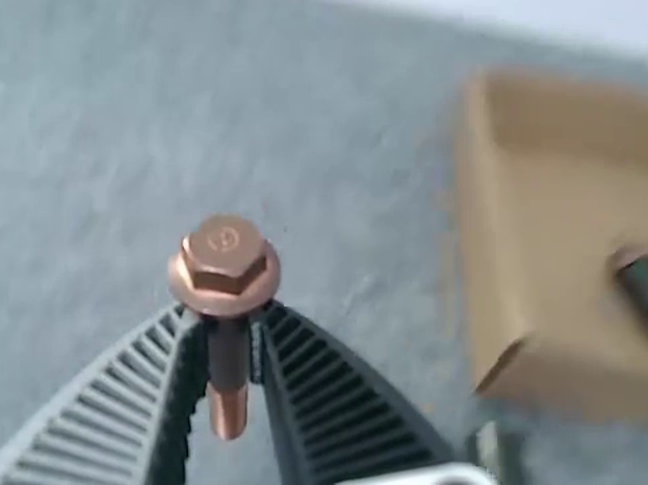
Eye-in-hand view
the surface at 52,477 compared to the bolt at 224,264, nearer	surface at 52,477
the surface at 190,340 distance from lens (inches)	4.3
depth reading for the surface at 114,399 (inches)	3.7
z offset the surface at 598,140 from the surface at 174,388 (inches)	8.3
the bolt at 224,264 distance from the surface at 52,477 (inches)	1.7
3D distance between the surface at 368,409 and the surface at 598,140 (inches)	10.3
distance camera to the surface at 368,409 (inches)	3.7
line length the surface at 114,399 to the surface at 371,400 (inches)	1.6
